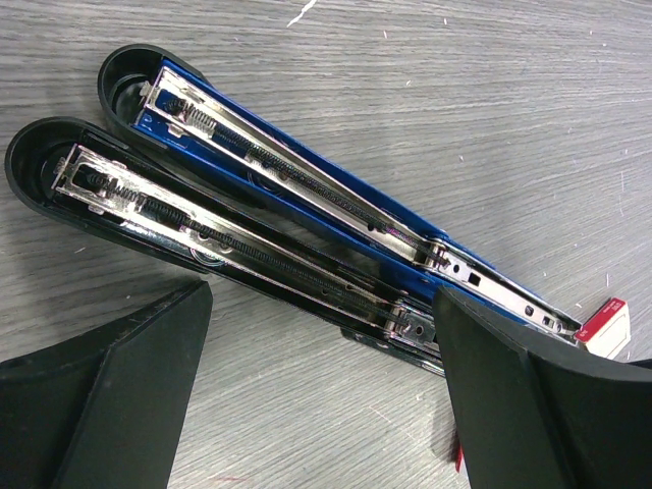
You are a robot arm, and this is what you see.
Checking: how far is the point at x=547, y=191 from my camera right now? Roughly is fine. -> 27 cm.
For this image, is the camera closer to the point at x=24, y=467 or not, when compared with the point at x=558, y=326? -> Yes.
Is the distance from the camera to the point at x=278, y=95 smaller than the distance from the camera to the point at x=596, y=93? -> Yes.
Between the point at x=545, y=261 and the point at x=270, y=264, what's closest to the camera? -> The point at x=270, y=264.
Checking: how far is the point at x=24, y=467 from the point at x=547, y=191? Roughly is fine. -> 30 cm.
What's the spatial distance between the point at x=545, y=261 and the point at x=270, y=264? Roughly is fine. -> 23 cm.
